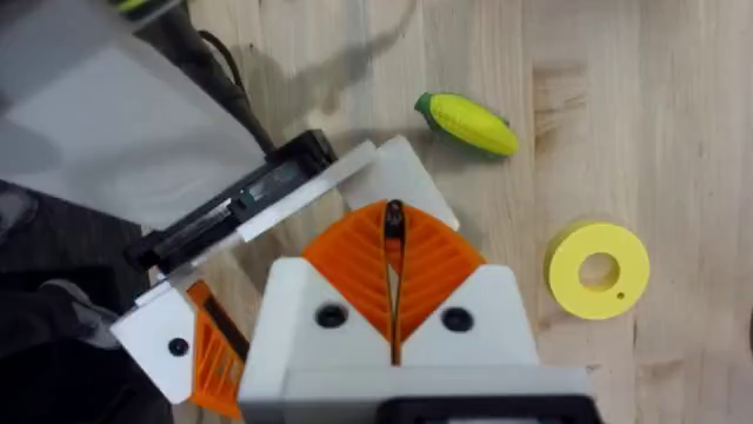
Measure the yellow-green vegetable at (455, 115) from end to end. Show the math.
Physical span ≈ 8.9 cm
Opposite edges: (419, 99), (516, 143)
Span in the image = √((516 − 419)² + (143 − 99)²) = 107 px
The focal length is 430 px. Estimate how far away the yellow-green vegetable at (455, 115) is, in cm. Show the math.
Depth = focal length × physical span ÷ span in the image = 430 × 8.9 ÷ 107 = 35.8 cm
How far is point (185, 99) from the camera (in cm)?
14.4
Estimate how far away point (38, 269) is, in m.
1.301
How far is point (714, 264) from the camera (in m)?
0.395
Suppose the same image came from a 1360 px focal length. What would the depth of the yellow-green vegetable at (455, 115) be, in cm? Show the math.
Depth = focal length × physical span ÷ span in the image = 1360 × 8.9 ÷ 107 = 113.1 cm
